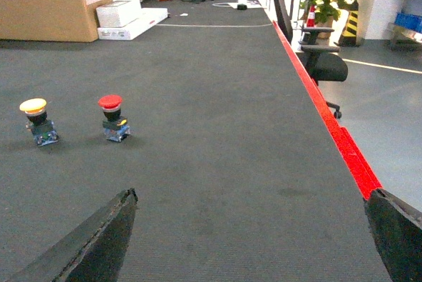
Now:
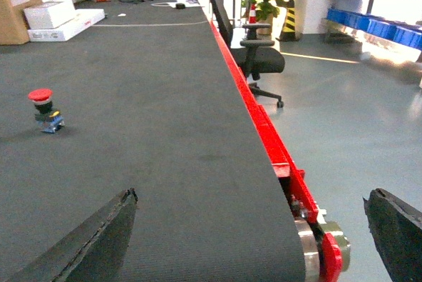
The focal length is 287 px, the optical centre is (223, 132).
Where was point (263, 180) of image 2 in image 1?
[361, 232]
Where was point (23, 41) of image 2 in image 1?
[93, 39]
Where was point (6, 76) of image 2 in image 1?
[76, 74]
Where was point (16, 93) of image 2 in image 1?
[84, 94]
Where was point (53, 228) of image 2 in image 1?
hidden
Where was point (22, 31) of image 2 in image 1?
[93, 29]
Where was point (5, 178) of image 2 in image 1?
[71, 191]
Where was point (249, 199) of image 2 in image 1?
[348, 258]
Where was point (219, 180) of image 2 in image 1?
[306, 225]
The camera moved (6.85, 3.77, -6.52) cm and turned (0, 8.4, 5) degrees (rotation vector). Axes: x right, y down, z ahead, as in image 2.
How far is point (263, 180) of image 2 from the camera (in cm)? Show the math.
Match in image 1: (361, 232)
Lens distortion: small
Corrected for the turn = (361, 232) rotated by (0, -8.4, -5) degrees = (320, 216)
Shift in x = 320 - 263 = 57 px
Pixels from centre = 320 - 223 = 97 px
Depth = (focal length × move right - pixels from centre × move ahead) / shift = (287 × 6.85 - 97 × (-6.52)) / 57 = (1965.95 - (-632.44)) / 57 = 2598.39 / 57 = 45.6 cm
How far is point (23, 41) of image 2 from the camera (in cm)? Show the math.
Match in image 1: (93, 39)
Lens distortion: small
Corrected for the turn = (93, 39) rotated by (0, -8.4, -5) degrees = (30, 46)
Shift in x = 30 - 23 = 7 px, too small to triangulate
Depth by eye ≈ 112.1 cm
